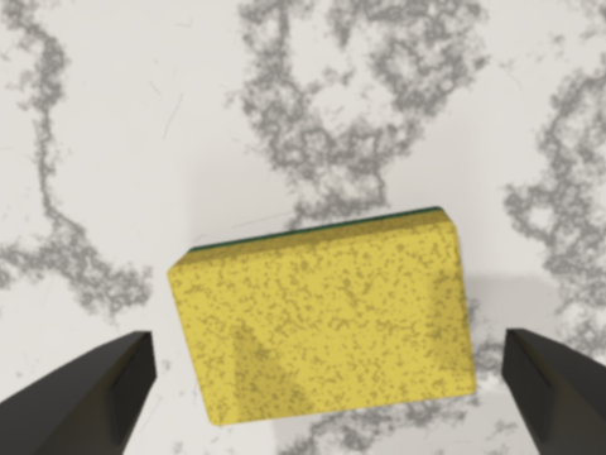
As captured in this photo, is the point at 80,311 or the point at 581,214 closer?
the point at 581,214

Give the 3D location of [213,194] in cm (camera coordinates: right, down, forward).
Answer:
(-3.3, -1.2, 18.4)

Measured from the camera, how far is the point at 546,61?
0.525ft

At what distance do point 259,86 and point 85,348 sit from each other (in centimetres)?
12.9

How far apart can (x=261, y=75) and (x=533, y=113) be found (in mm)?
94

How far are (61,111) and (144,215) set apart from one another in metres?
0.047

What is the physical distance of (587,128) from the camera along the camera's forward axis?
6.46 inches

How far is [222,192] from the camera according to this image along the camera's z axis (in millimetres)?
183

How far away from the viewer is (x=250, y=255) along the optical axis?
164mm

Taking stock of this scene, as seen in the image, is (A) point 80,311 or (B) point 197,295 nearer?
(B) point 197,295

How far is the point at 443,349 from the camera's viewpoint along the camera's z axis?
0.539ft

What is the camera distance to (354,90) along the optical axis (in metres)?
0.169

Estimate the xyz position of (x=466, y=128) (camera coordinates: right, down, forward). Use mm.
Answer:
(57, -34, 168)

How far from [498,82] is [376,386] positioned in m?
0.112

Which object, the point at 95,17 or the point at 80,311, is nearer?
the point at 95,17

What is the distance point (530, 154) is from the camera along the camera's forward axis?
16.8 centimetres

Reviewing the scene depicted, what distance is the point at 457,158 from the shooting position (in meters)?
0.171
